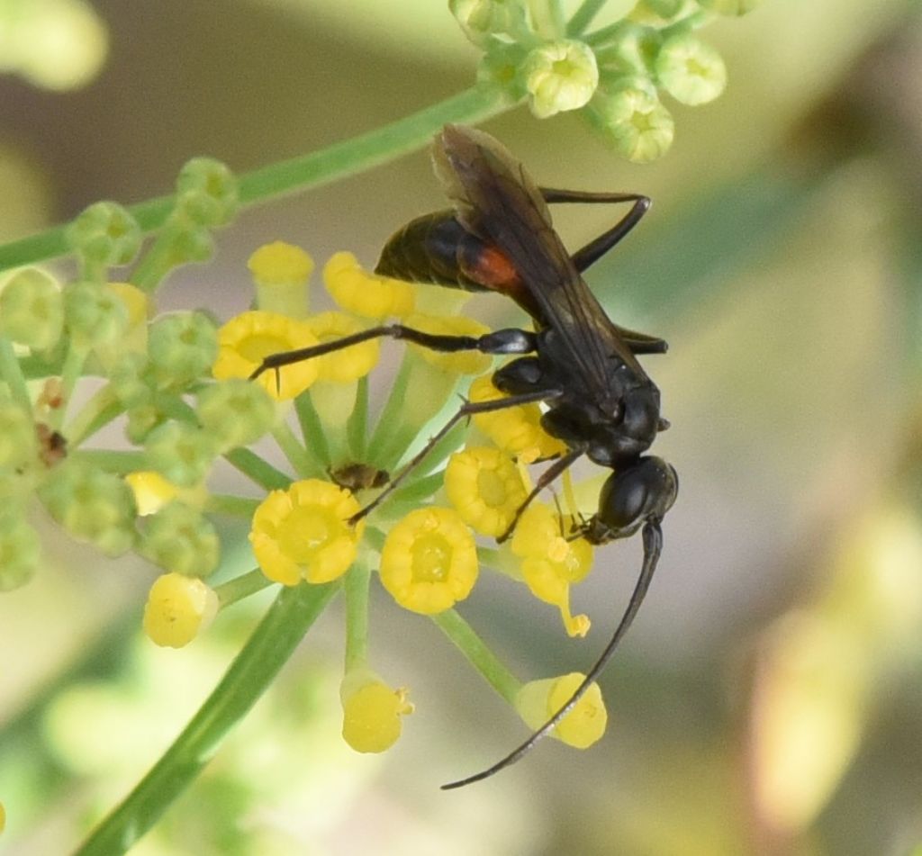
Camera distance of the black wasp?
approx. 53 mm
